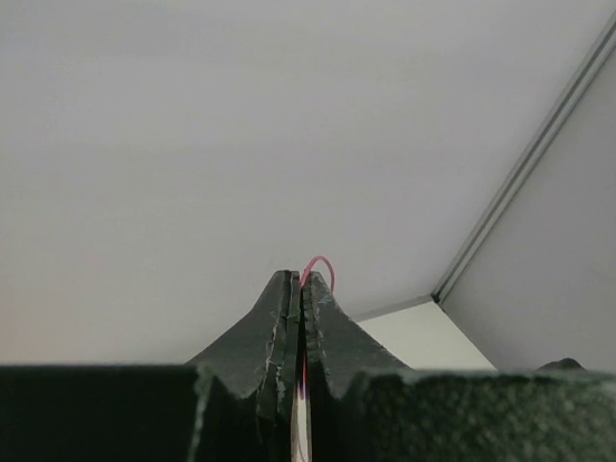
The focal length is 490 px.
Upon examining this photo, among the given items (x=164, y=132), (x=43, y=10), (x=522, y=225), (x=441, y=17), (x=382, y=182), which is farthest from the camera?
(x=522, y=225)

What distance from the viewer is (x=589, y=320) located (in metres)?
0.904

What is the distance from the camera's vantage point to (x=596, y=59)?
0.835 m

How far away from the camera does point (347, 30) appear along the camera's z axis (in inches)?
21.15

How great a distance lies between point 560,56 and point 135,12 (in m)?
0.694

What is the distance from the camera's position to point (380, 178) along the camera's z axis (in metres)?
0.761

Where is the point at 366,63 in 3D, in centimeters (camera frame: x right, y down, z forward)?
(7.0, -20.4, 58.5)

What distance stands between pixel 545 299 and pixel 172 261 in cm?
73.6

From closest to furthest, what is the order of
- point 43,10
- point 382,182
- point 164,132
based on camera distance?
point 43,10 < point 164,132 < point 382,182

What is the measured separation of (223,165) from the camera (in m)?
0.578

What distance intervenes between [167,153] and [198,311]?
0.303 m

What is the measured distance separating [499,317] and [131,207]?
82.2cm

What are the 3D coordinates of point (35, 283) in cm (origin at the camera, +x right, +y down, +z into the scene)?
(-31.4, 6.0, 55.5)

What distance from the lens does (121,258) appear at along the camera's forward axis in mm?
597

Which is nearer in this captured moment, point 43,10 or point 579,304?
point 43,10

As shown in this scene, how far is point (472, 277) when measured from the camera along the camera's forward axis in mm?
1098

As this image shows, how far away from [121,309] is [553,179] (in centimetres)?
80.1

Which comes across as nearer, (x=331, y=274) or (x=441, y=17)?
(x=441, y=17)

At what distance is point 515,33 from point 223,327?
0.642m

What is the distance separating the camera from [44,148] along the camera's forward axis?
453mm

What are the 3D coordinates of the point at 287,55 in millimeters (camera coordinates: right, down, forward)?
(-22, -189, 519)

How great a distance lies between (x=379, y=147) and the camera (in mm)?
709

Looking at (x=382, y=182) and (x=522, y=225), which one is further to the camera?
(x=522, y=225)
